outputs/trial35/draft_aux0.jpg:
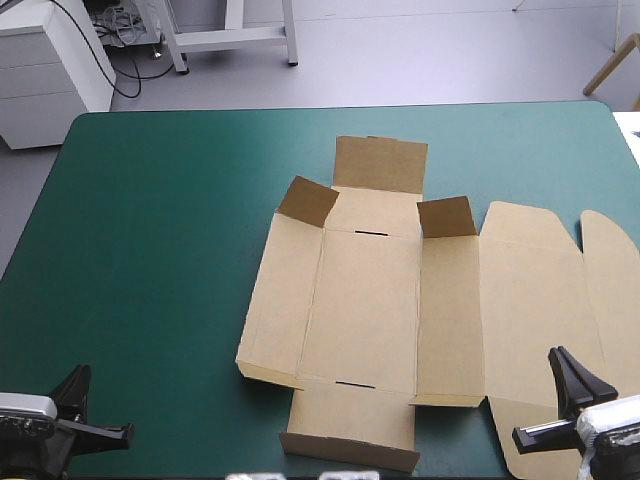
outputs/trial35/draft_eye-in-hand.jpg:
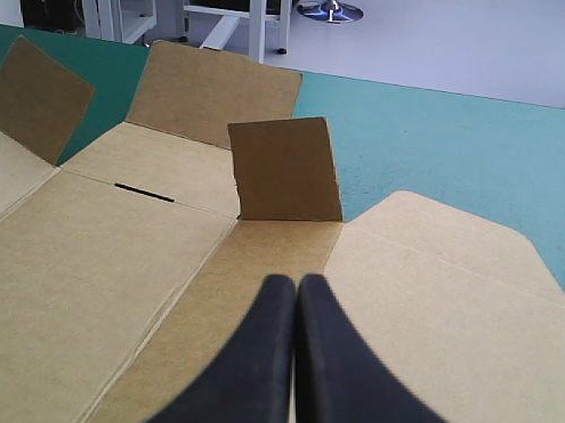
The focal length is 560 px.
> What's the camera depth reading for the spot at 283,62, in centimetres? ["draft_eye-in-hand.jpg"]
240.2cm.
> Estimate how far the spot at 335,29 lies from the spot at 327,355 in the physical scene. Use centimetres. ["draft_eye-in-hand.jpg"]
293.0cm.
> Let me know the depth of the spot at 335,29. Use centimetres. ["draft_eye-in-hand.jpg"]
284.2cm.
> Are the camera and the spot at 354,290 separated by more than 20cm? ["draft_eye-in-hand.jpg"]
Yes.
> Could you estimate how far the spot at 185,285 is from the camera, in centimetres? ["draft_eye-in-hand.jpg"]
41.7cm.
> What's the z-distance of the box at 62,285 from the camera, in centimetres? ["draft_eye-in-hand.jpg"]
40.7cm.
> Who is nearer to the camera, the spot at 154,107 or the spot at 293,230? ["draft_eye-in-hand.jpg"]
The spot at 293,230.
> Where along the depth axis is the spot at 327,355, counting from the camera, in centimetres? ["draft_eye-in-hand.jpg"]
8.8cm.
